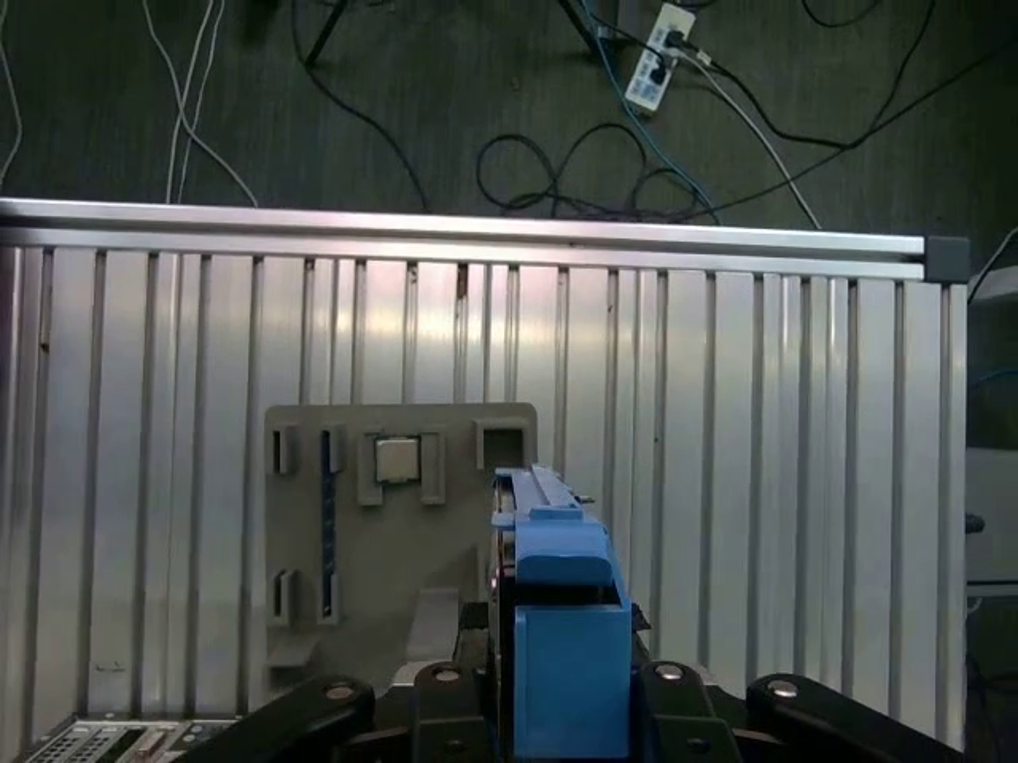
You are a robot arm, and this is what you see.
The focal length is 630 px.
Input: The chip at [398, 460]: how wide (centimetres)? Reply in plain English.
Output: Width-wise, the chip at [398, 460] comes in at 3.2 centimetres.
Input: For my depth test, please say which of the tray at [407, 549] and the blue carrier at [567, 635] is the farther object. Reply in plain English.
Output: Depth comparison of the tray at [407, 549] and the blue carrier at [567, 635]: the farther is the tray.
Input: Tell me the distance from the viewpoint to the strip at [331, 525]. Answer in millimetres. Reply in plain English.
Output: The strip at [331, 525] is at a depth of 476 millimetres.
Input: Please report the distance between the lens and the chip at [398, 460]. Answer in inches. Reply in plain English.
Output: Along the camera's viewing axis, the chip at [398, 460] is 18.7 inches out.
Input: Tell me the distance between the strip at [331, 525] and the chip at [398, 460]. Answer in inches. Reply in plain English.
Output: A straight line from the strip at [331, 525] to the chip at [398, 460] would be 2.8 inches long.
